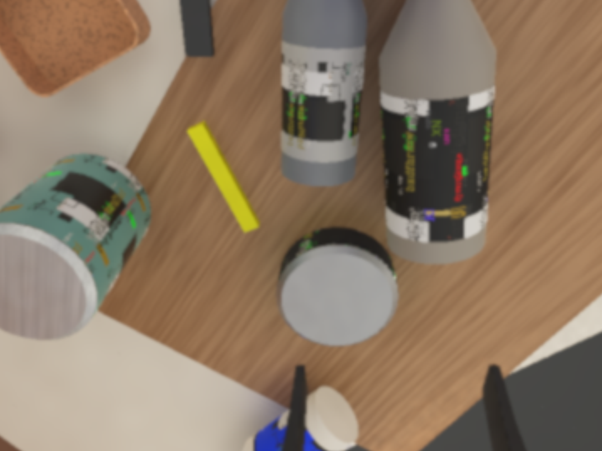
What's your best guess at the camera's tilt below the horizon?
About 63 degrees.

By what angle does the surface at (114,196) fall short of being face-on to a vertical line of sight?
About 90 degrees.

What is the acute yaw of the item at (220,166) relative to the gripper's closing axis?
About 68 degrees.

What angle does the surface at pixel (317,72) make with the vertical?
About 85 degrees.

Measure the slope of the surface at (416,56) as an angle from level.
About 40 degrees.

